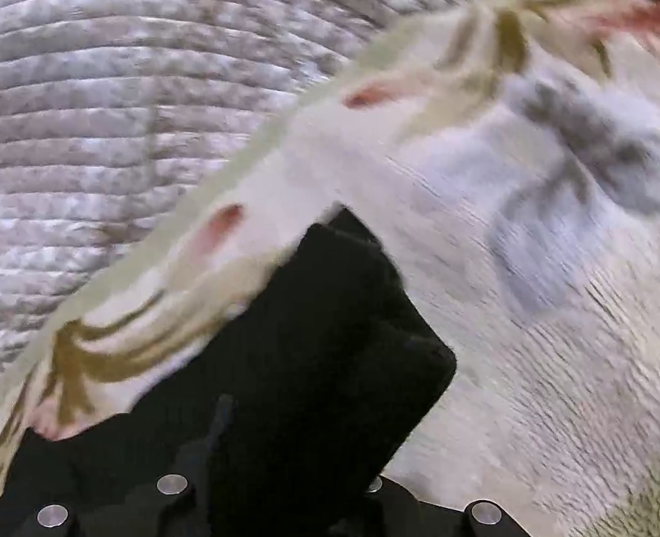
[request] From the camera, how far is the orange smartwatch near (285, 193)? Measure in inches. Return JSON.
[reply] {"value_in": null}
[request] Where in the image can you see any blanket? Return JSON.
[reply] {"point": [585, 296]}
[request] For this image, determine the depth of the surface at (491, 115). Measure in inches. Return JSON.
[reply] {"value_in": 9.4}
